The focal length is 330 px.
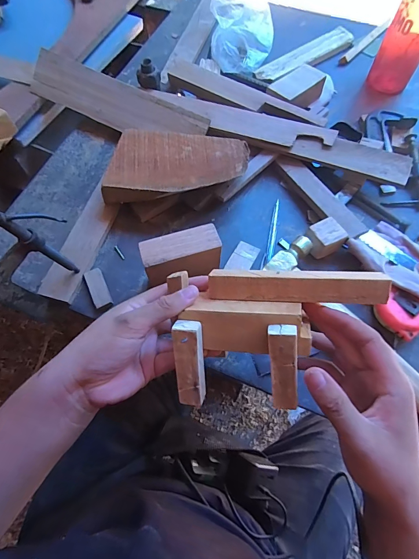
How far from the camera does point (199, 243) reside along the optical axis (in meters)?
0.365

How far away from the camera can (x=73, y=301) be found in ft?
1.422

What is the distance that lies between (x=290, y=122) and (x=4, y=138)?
17.25 inches

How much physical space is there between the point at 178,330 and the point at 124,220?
26.9cm

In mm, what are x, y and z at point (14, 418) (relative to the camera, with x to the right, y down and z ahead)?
(-160, 114, 265)

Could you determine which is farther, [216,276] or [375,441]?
[216,276]

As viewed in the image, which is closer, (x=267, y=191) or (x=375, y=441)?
(x=375, y=441)

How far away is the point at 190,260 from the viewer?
1.198ft

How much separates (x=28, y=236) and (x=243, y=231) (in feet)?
0.903

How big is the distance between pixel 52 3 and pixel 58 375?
3.133 feet

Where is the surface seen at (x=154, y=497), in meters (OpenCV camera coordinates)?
(-0.060, 0.238, 0.353)

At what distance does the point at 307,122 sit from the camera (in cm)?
50.1

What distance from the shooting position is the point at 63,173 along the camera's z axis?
52.4 centimetres

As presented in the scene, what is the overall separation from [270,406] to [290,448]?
1.423 feet

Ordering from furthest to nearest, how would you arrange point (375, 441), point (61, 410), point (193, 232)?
point (193, 232) → point (61, 410) → point (375, 441)

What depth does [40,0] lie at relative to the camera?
2.536 feet

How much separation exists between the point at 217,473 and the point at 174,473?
0.072 m

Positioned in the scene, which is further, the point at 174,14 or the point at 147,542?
the point at 174,14

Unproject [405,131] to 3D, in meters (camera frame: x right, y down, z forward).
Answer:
(0.327, -0.247, 0.544)

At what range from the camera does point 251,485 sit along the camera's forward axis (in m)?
0.479

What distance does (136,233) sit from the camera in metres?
0.481

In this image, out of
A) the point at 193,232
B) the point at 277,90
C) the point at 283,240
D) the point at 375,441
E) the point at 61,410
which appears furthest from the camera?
the point at 277,90

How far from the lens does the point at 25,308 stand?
1.290 feet
